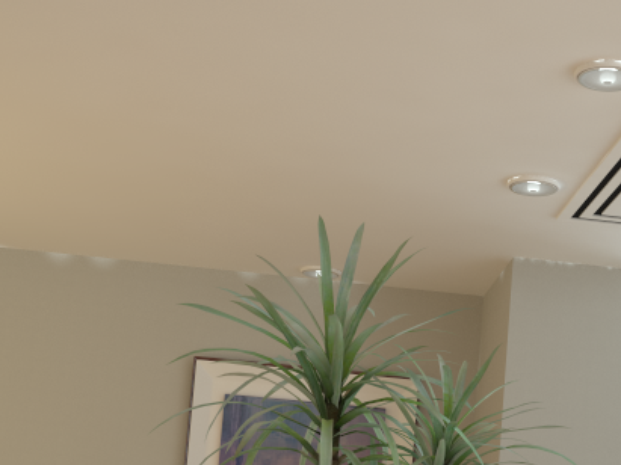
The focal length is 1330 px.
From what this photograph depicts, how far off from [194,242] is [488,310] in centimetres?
169

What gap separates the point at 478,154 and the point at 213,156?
1.14 metres

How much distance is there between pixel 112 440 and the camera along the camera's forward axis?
7502mm

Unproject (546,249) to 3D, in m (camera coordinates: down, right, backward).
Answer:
(0.08, 1.18, -6.71)

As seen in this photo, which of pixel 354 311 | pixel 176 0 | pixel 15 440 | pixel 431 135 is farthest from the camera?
pixel 15 440

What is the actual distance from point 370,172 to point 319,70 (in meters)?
1.09

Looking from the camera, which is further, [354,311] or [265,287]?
[265,287]

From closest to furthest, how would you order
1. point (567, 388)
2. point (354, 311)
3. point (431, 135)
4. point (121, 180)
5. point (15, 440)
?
point (354, 311) → point (431, 135) → point (121, 180) → point (567, 388) → point (15, 440)

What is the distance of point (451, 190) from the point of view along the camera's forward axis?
19.5 feet

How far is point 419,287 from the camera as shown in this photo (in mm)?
7745

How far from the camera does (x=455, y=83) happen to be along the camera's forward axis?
188 inches

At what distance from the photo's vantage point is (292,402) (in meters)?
7.55

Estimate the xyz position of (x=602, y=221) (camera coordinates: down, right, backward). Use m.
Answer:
(-0.06, 1.33, -6.12)

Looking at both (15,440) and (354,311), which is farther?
(15,440)

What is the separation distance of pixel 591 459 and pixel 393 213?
1.63 metres

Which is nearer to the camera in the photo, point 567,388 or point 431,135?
point 431,135

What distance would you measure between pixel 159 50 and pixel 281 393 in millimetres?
3201

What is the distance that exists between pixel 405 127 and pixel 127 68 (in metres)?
1.06

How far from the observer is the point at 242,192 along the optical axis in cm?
628

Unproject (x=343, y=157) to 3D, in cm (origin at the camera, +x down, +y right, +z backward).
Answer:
(-30, 14, -566)

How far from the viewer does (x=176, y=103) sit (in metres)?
5.26

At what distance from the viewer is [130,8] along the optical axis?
14.7 ft

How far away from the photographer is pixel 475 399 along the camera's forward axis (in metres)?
7.64
